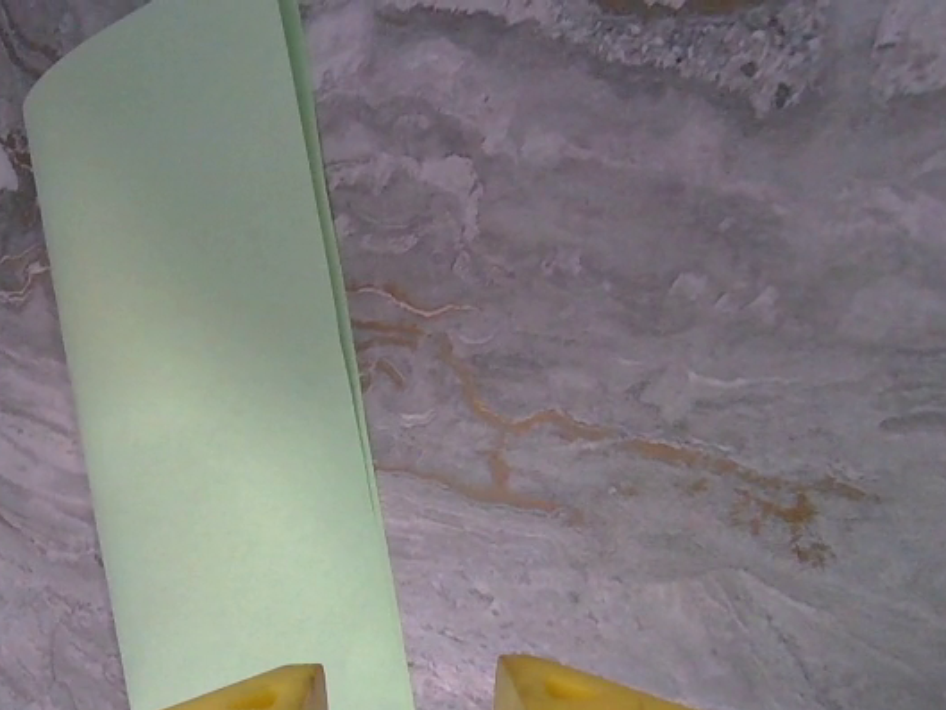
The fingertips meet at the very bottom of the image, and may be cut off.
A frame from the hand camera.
left or right to line up w/ the paper at 177,165?
Options: right | left
left
up or down, gripper frame, gripper line to the paper at 177,165, how far
Options: up 5.7 cm | down 5.7 cm
up 5.7 cm
how much further does the gripper need to advance to be level with the paper at 177,165
Options: 12.0 cm | 20.3 cm | 34.3 cm | 7.1 cm
12.0 cm
